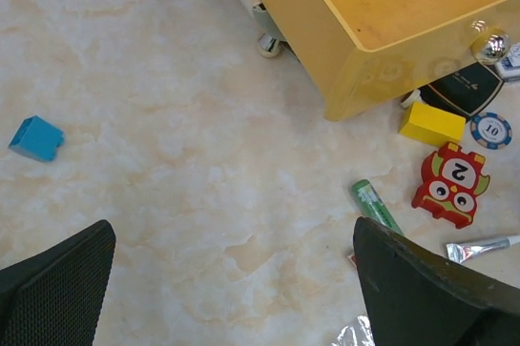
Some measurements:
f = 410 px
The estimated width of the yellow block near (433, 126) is 3.3 centimetres.
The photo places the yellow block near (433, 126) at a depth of 37.7 centimetres.
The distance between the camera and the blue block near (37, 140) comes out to 36.5 centimetres.
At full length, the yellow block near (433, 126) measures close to 5.5 centimetres.
